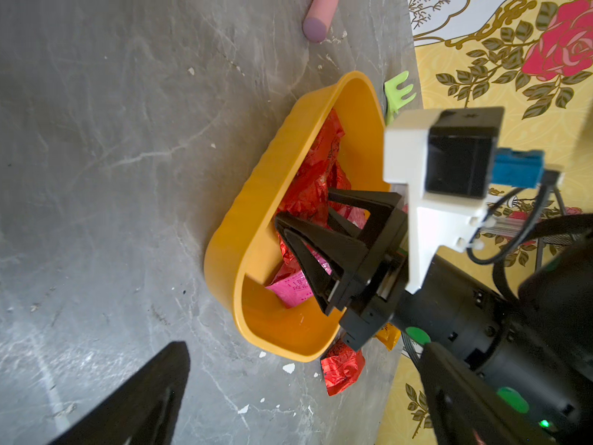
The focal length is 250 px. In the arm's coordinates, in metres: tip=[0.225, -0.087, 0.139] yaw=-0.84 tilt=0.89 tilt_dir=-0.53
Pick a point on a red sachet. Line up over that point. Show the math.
Red sachet: at (344, 362)
Spot straight below the gripper: (157, 262)
Error right in the picture ≈ 0.233 m
Error up in the picture ≈ -0.227 m
Picture right, in the arm's axes = (cos(yaw), sin(yaw)) = (cos(-0.84), sin(-0.84)) = (0.667, -0.745)
Picture up, in the arm's axes = (-sin(yaw), cos(yaw)) = (0.745, 0.667)
Move = error right × picture right + error up × picture up = 0.233 × (0.667, -0.745) + (-0.227) × (0.745, 0.667) = (-0.014, -0.325) m
Target = tip + move = (0.225, -0.087) + (-0.014, -0.325) = (0.211, -0.412) m
Distance to move = √((-0.014)² + (-0.325)²) = 0.325 m
Already lined up (within 0.02 m)? 0.325 ≥ 0.02, so no
